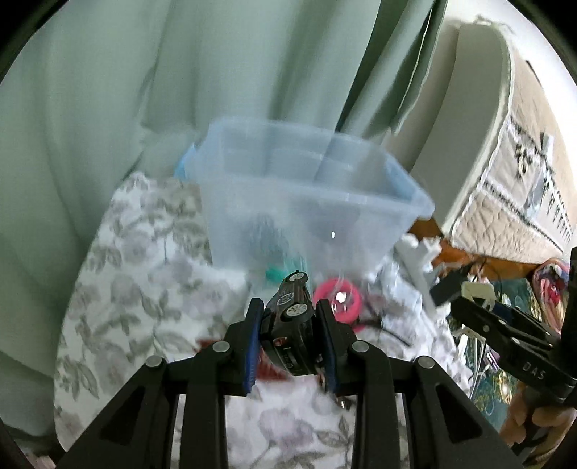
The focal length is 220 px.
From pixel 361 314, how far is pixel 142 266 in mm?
333

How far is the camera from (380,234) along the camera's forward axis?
27.2 cm

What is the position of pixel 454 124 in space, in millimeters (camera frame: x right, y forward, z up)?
(331, 313, 226)

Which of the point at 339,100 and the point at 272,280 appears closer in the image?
the point at 272,280

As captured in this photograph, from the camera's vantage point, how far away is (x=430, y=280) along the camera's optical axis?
0.338m

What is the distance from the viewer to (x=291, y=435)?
17.0 centimetres

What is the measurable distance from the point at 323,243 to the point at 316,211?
58 mm

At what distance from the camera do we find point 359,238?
275 mm

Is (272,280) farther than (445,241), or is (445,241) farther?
(445,241)

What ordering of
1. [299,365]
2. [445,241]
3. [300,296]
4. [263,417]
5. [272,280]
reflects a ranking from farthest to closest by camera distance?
[445,241]
[272,280]
[263,417]
[300,296]
[299,365]

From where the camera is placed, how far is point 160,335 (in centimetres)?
22.2

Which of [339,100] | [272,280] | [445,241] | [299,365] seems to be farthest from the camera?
[445,241]

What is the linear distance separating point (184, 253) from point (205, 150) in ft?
0.546

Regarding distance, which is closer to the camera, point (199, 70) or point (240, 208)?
point (240, 208)

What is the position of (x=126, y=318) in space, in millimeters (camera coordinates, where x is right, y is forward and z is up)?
(-216, 223, -107)

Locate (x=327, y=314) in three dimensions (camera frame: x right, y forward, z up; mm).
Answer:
(19, 99, -38)

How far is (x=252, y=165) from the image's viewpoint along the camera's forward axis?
38.5 centimetres

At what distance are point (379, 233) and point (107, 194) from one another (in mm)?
518

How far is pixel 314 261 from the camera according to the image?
12.11 inches

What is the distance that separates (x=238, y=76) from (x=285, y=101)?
0.101 meters

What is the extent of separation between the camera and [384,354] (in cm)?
6.8

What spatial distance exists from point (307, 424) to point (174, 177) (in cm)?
51.8

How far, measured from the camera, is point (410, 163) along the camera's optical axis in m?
0.458
